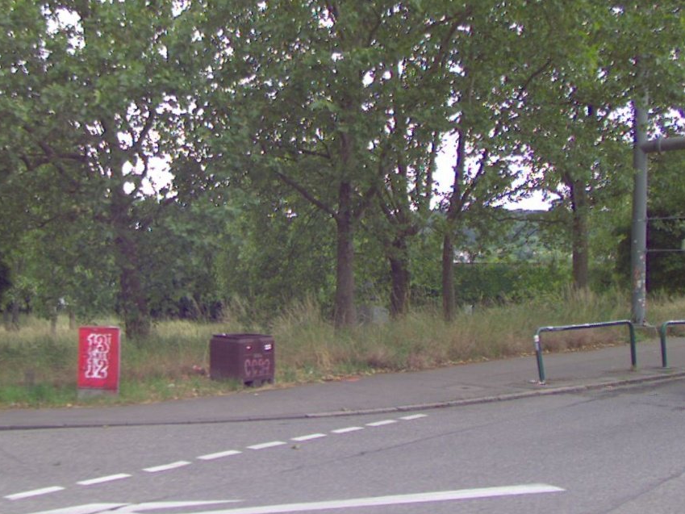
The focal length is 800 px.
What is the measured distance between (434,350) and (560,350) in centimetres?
457

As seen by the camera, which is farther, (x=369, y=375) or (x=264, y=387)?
(x=369, y=375)

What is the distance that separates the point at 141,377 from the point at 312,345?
12.2ft

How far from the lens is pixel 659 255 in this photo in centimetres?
3118

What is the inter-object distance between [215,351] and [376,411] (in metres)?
2.99

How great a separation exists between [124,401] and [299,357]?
4.09 metres

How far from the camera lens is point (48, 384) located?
11.3 metres

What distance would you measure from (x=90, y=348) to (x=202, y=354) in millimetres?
4086

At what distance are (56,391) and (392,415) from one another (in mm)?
4759

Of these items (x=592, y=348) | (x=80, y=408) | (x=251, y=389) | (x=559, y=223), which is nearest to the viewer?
(x=80, y=408)

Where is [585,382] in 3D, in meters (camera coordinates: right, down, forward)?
(3.74, 1.93, 13.82)

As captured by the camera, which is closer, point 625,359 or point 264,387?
point 264,387

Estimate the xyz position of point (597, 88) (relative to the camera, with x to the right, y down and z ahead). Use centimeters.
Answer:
(624, -407, 2227)

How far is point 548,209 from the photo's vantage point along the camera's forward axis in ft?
105

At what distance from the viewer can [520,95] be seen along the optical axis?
22.5 m

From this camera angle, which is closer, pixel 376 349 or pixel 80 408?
pixel 80 408

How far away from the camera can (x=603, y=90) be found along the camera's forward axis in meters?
22.3

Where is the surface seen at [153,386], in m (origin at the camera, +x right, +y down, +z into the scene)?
(-2.82, 1.87, 11.72)

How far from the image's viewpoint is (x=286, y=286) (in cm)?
2792

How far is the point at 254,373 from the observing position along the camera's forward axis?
1237cm

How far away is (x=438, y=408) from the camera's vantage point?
11.2 meters

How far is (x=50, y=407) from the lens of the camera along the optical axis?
412 inches

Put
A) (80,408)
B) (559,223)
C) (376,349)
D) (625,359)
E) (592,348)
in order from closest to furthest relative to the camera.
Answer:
(80,408)
(376,349)
(625,359)
(592,348)
(559,223)
